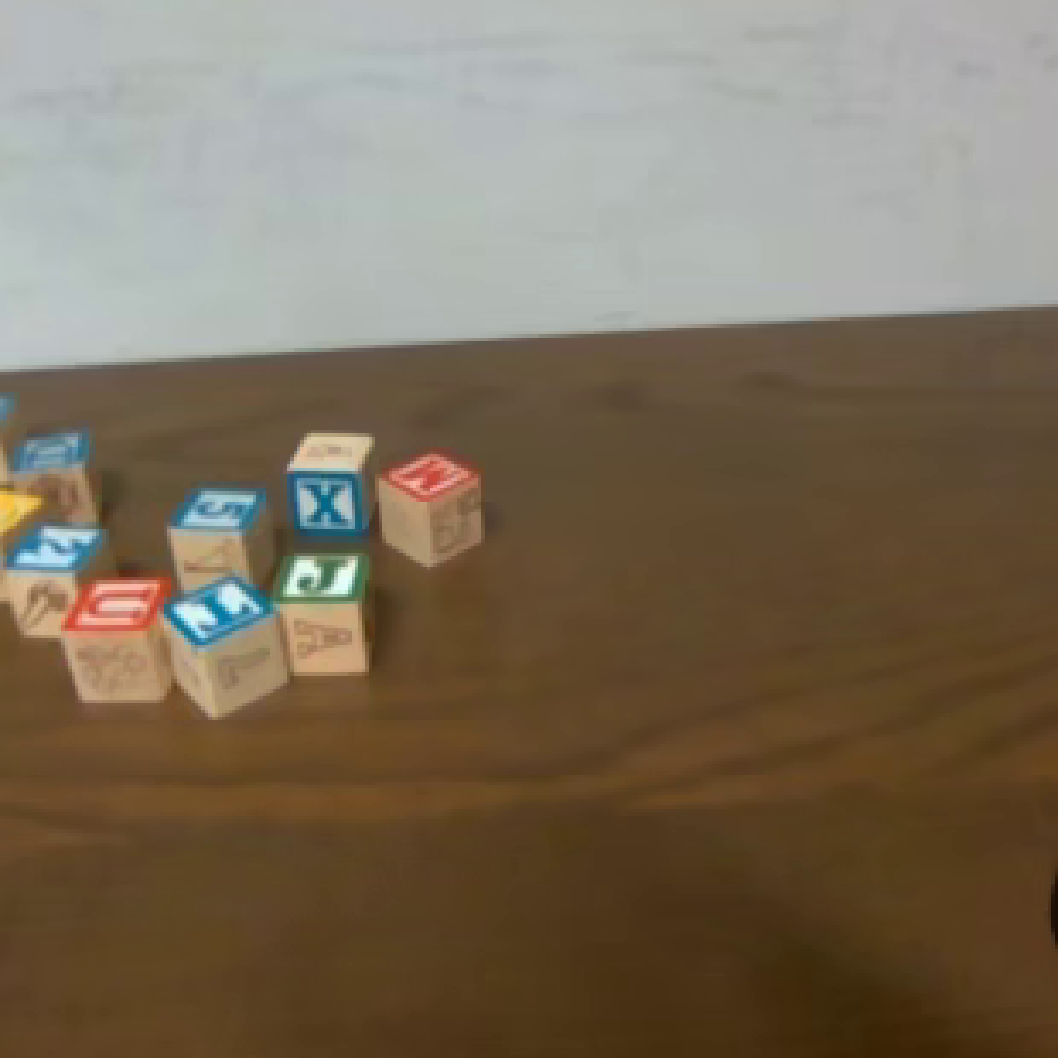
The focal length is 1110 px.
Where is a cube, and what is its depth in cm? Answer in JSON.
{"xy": [117, 650], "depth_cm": 36.2}
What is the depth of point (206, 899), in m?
0.30
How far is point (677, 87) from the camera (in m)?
0.55
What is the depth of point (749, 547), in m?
0.43
